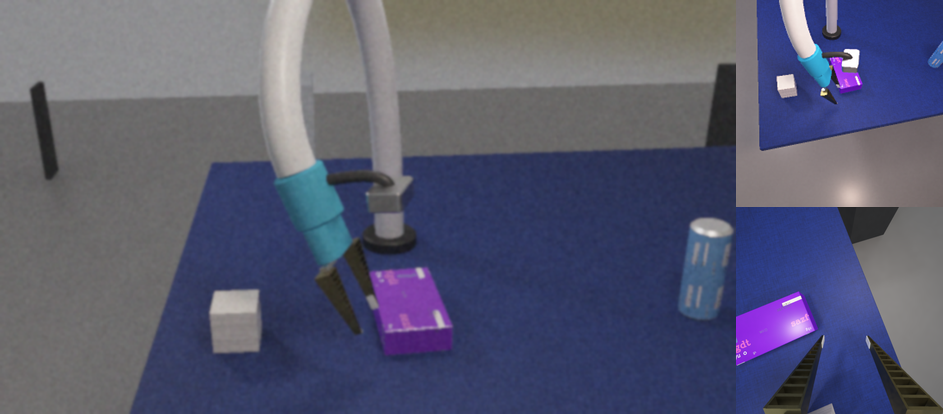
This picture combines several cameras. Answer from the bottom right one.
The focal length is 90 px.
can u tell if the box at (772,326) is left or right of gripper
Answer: left
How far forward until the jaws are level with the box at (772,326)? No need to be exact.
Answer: 4 cm
